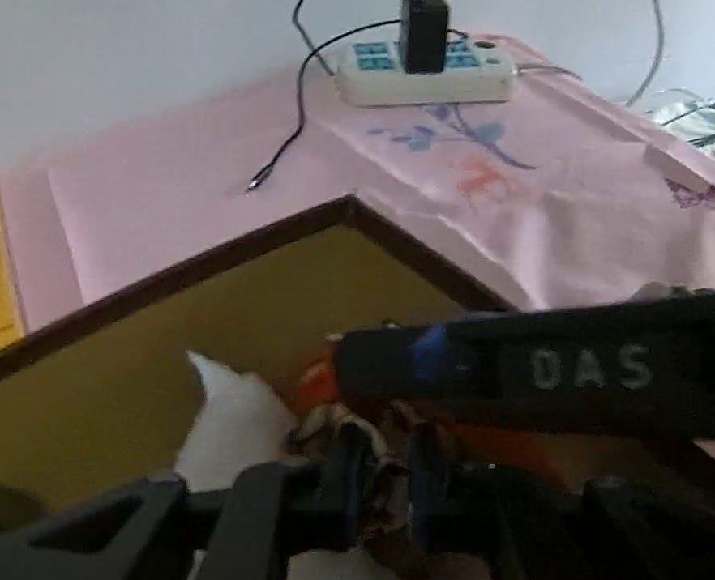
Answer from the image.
Determine the distance from point (621,273) to point (156,140). Give it in inches. Roughly is fine.
15 inches
Can you tell me whether point (621,273) or point (293,176) is closer to the camera?
Point (621,273)
What is the Euclidean distance between point (712,14) and point (543,345)? Give it in inches. Roughly is fine.
49 inches
the depth at point (156,140)? Give it in inches. Roughly is fine.
19 inches
How far are point (293,176) and point (79,184) from each other? Give it in inches. Roughly is fine.
7 inches
Which object has the greater depth, point (712,14) or point (543,345)?
Point (712,14)
